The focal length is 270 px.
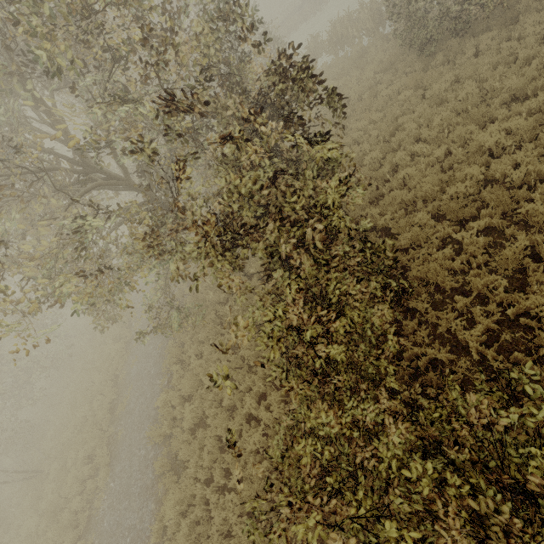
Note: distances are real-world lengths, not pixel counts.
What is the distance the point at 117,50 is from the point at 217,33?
198 centimetres

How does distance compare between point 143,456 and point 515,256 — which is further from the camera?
point 143,456

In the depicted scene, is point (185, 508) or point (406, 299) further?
point (185, 508)

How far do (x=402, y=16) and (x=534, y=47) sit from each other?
511 centimetres

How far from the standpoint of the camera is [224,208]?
171 inches

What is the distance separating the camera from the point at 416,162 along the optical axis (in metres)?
9.20

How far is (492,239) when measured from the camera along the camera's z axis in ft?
21.2

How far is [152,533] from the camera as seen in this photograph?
7504 millimetres

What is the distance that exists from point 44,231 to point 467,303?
367 inches

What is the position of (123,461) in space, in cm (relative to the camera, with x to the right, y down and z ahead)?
(-555, 710, 1017)

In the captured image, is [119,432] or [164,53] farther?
[119,432]

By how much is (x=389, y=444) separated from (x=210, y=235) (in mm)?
3317

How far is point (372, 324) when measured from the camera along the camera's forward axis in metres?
5.52

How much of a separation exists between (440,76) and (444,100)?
1.07 metres

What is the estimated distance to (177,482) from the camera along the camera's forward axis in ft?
27.1

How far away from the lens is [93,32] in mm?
4176

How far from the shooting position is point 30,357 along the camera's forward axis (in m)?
15.8

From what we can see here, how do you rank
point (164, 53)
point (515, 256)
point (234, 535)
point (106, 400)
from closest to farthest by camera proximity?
point (164, 53) < point (515, 256) < point (234, 535) < point (106, 400)

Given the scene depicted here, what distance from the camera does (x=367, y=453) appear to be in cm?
296

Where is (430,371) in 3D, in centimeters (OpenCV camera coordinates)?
(303, 191, 520)

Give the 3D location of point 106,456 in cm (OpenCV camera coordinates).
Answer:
(-647, 724, 1065)

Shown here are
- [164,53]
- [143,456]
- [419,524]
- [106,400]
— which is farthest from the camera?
[106,400]

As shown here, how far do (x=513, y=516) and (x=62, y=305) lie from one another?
28.9ft
